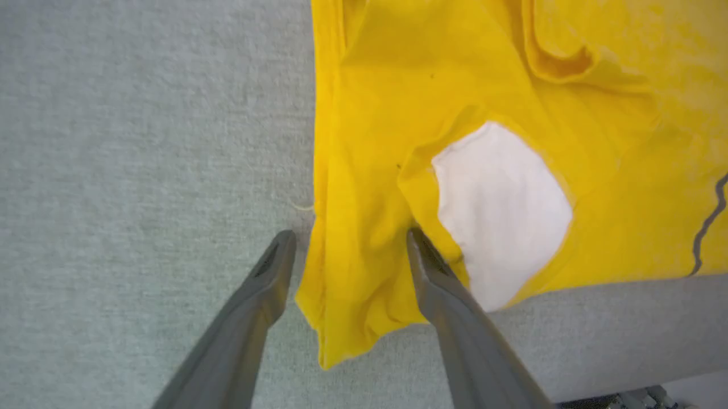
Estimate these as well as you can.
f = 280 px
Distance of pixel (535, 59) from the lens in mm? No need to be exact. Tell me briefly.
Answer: I'd say 111mm.
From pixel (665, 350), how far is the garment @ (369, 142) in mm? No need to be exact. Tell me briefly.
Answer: Estimated: 207mm.
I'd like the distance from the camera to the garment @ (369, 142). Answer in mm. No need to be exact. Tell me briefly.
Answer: The depth is 103mm.
